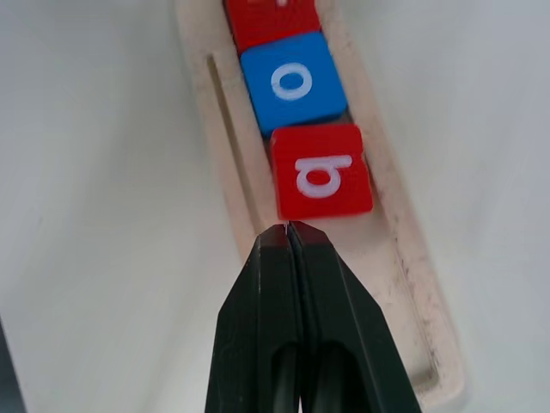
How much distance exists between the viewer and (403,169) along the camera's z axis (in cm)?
12.5

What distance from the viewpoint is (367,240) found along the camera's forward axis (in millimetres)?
123

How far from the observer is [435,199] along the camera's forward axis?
12.3 cm

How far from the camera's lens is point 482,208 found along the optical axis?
12.4cm

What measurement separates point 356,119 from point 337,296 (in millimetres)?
82

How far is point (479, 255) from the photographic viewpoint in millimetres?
121

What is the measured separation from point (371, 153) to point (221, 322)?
88mm

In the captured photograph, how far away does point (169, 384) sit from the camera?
0.122m

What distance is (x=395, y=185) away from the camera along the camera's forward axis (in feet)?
0.407

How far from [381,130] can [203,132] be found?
0.226ft

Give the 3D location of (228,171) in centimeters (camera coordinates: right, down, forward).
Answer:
(-1.6, -1.3, 13.0)

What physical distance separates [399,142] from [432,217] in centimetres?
3.0

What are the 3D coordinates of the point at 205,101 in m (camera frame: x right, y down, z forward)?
(-0.025, -0.042, 0.135)

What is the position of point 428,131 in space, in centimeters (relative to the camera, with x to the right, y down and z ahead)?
(6.0, -2.9, 12.8)

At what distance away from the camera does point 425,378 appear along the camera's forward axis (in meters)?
0.115

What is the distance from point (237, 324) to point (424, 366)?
0.087 m

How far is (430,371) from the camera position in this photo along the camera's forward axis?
11.5cm

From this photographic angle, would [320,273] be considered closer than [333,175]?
Yes

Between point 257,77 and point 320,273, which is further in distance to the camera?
point 257,77
